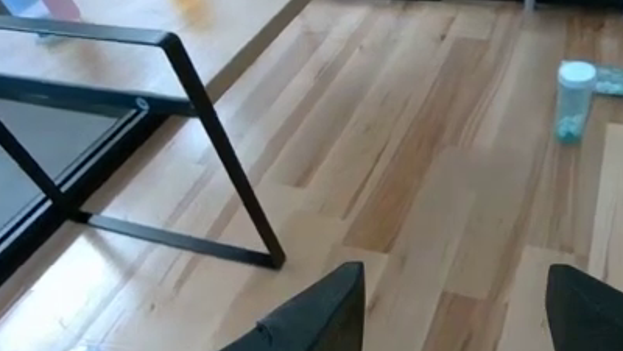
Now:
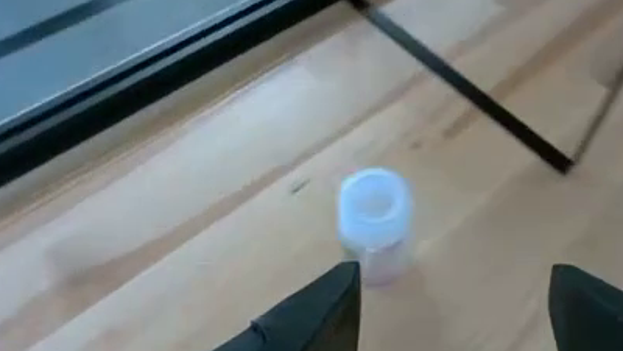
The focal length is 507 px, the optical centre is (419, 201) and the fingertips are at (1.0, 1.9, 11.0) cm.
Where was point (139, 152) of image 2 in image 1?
out of view
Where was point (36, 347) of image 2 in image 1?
out of view
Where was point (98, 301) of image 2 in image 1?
out of view
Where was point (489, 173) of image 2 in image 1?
[220, 298]
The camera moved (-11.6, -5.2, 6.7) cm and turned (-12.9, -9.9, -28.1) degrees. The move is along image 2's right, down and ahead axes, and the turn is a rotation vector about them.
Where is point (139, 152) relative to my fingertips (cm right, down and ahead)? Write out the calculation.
In image 1: out of view, so can't triangulate
Depth ≈ 29.2 cm
Right of the camera ≈ -16.3 cm
Down from the camera ≈ -2.9 cm
Offset = (right, down, depth) − fingertips = (-16.3, -2.9, 29.2) − (1.0, 1.9, 11.0) = (-17.3, -4.8, 18.2) cm
Between the fingers? no
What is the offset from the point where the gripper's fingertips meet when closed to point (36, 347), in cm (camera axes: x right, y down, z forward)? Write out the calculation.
In image 1: out of view, so can't triangulate
Depth ≈ 23.5 cm
Right of the camera ≈ -18.0 cm
Down from the camera ≈ 6.9 cm
Offset = (right, down, depth) − fingertips = (-18.0, 6.9, 23.5) − (1.0, 1.9, 11.0) = (-19.0, 5.0, 12.5) cm
Between the fingers? no
